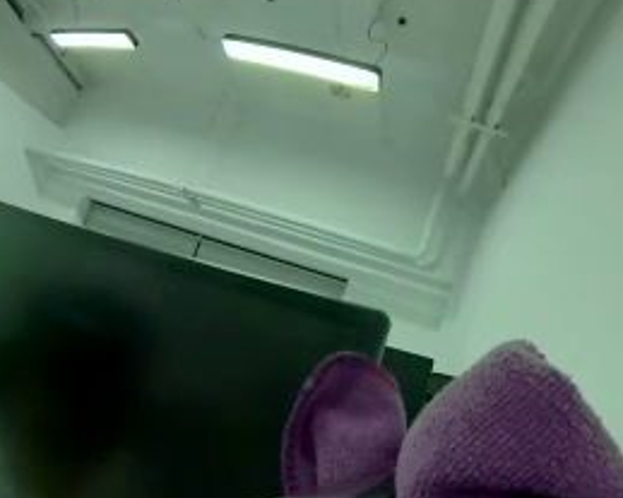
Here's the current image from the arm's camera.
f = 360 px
Work out how far the spot at pixel (150, 227) is from the spot at pixel (424, 54). Answer in feet. No need to be exact.
=> 12
Quick one: depth of the spot at pixel (325, 164)? Answer in feet. No need to be exact.
=> 13
Is the spot at pixel (150, 227) less than 30 feet from the camera?
=> yes
the spot at pixel (256, 159) vs the spot at pixel (424, 54), which is further away
=> spot at pixel (256, 159)
Checking: how far is the spot at pixel (270, 85) from my camera right now? Answer in feet. No need to be exact.
=> 12
What depth does the camera see the spot at pixel (402, 306) at? Answer in feet. No need to be exact.
=> 11
From the camera, how far is the spot at pixel (446, 304)? Answer in feet. No need to be exact.
=> 11
The spot at pixel (325, 164) to the spot at pixel (270, 85), how far? Answer in feet. No need to be exact.
=> 3
